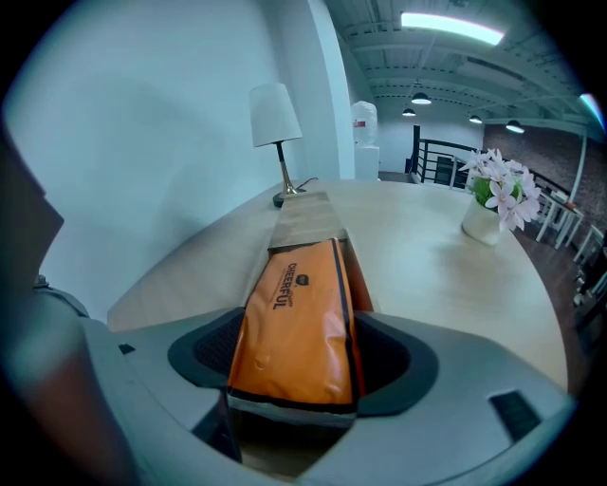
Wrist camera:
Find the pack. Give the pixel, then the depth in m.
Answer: (299,313), 0.072 m
